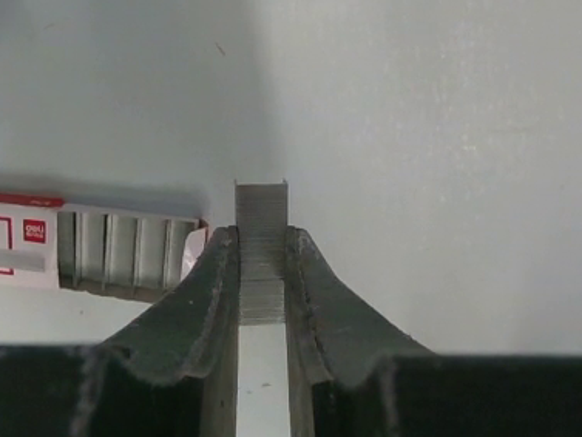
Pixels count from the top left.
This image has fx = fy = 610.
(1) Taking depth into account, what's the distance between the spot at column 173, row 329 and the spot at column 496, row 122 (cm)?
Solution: 18.5 centimeters
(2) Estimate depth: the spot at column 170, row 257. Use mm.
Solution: 261 millimeters
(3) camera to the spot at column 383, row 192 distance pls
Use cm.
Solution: 24.9 centimeters
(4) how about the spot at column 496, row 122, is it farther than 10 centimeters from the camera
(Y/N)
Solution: Y
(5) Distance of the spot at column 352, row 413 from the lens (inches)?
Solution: 1.8 inches
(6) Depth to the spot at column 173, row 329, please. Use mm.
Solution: 87 millimeters
